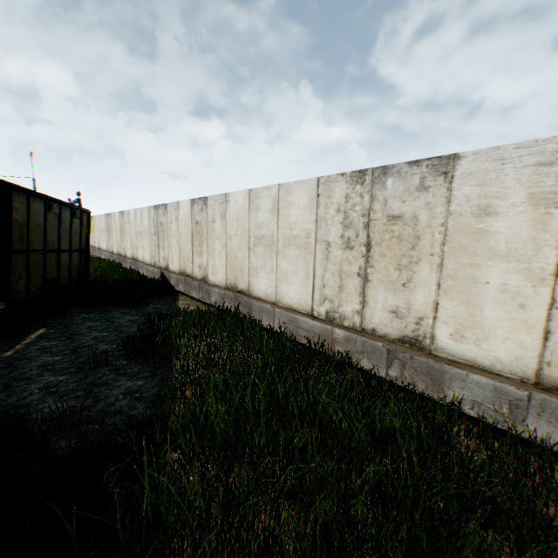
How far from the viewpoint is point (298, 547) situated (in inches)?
79.4

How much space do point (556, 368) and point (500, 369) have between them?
552mm

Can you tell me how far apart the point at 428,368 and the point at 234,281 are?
567 centimetres

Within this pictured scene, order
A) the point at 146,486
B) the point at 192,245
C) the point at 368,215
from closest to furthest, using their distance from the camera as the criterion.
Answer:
the point at 146,486
the point at 368,215
the point at 192,245

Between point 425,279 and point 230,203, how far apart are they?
19.1 ft

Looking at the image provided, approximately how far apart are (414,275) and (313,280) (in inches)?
84.2

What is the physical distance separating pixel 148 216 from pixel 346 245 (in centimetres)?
1187

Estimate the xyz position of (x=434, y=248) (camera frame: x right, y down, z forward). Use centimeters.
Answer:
(232, -45, 416)

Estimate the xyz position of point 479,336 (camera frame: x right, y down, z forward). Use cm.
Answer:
(275, 80, 384)

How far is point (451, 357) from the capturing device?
412 cm

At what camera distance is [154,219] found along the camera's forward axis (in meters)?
13.3

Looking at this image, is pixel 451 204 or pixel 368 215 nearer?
pixel 451 204

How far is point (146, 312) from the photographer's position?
9023mm

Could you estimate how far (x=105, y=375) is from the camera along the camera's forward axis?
5082 millimetres

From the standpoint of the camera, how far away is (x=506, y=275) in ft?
11.7

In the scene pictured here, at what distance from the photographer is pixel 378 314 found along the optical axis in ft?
16.2

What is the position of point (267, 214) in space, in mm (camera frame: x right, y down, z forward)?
(-296, -1632, 7012)

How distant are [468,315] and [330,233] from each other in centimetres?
273

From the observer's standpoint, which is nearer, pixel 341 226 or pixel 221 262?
pixel 341 226

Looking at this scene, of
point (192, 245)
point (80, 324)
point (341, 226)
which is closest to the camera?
point (341, 226)

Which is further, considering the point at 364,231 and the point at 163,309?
the point at 163,309

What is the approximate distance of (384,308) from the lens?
4.84 metres

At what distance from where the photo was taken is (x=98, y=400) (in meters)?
4.33
